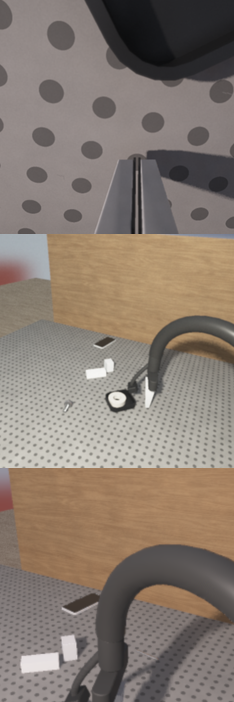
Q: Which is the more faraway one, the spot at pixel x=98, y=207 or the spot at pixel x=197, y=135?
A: The spot at pixel x=98, y=207.
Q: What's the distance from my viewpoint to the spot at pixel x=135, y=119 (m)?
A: 0.089 metres.
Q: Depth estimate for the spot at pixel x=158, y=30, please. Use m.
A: 0.071 metres.
